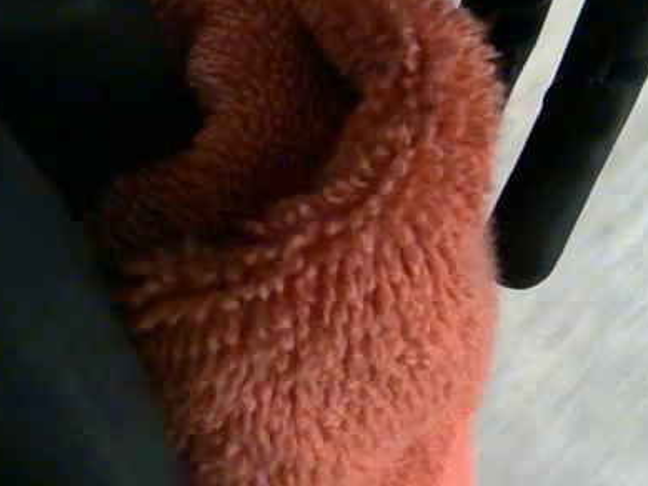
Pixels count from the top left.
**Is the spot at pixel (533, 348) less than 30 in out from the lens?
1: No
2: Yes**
2

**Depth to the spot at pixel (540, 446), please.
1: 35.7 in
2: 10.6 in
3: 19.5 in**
3

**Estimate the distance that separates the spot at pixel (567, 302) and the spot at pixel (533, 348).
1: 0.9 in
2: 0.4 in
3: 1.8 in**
3

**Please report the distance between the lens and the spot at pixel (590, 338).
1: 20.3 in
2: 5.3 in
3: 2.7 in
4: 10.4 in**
1

